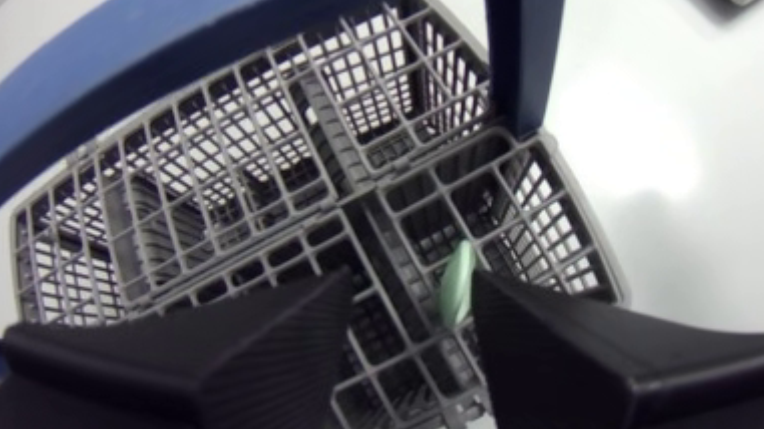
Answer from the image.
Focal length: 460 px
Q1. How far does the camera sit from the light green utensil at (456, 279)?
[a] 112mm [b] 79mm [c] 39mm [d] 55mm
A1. a

